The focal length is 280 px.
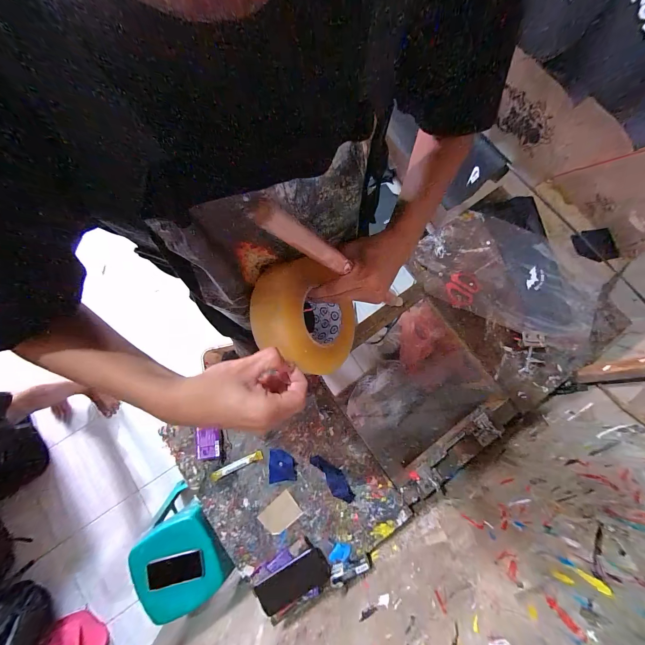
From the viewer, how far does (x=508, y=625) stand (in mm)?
401

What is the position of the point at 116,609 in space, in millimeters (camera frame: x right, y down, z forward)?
(-907, 1267, 1216)

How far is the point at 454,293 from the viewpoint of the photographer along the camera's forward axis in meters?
0.79

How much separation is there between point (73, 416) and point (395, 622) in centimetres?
154.3

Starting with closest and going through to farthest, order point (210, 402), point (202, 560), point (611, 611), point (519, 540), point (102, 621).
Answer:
point (210, 402), point (611, 611), point (519, 540), point (202, 560), point (102, 621)

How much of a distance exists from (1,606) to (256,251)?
1985mm

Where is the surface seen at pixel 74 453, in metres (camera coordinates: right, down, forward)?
(-1.160, 0.614, 1.288)

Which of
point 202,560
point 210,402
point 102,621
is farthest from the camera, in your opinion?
point 102,621

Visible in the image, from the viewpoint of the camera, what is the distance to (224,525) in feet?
2.29

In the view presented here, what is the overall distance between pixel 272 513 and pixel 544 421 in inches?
29.72

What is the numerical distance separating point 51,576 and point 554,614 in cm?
196.1

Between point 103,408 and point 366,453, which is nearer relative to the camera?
point 366,453

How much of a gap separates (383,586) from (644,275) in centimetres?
116.0

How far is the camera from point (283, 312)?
29.8 centimetres

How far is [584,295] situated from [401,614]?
0.95 metres

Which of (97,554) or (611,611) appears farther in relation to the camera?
(97,554)

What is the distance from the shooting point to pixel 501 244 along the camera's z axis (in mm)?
842

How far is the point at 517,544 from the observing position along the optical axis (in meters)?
0.50

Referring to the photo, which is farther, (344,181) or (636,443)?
(636,443)

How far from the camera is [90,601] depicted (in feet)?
3.95

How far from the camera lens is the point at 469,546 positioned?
1.806 feet

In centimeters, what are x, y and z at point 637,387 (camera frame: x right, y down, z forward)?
(72.5, 14.9, 63.5)

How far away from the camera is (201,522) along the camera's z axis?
34.35 inches
